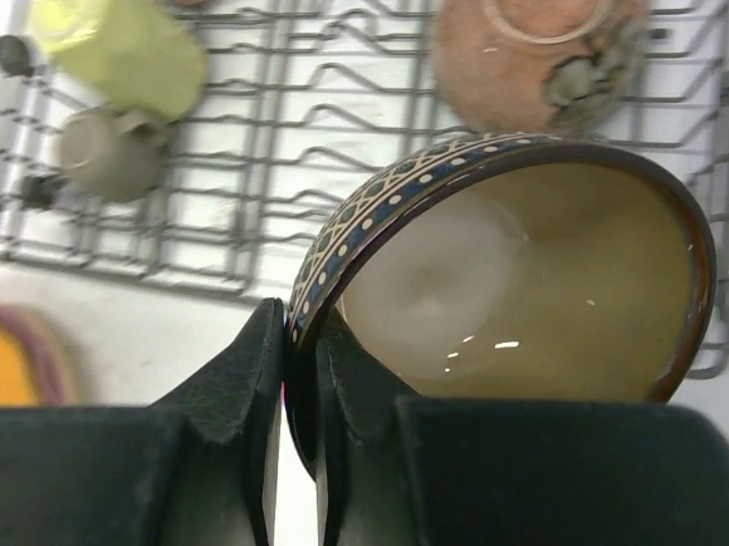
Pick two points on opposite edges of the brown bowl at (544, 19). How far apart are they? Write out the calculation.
True size ≈ 11.8 cm
Edges: (434, 38), (646, 38)
Apparent size = 646 − 434 = 212 px
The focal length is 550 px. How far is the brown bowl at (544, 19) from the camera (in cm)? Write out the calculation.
Distance from the camera = focal length × true size ÷ apparent size = 550 × 11.8 ÷ 212 = 30.6 cm
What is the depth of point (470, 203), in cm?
17.0
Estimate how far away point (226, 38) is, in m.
0.434
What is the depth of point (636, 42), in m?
0.303
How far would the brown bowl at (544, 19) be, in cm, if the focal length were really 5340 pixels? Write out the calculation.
Distance from the camera = focal length × true size ÷ apparent size = 5340 × 11.8 ÷ 212 = 297.2 cm
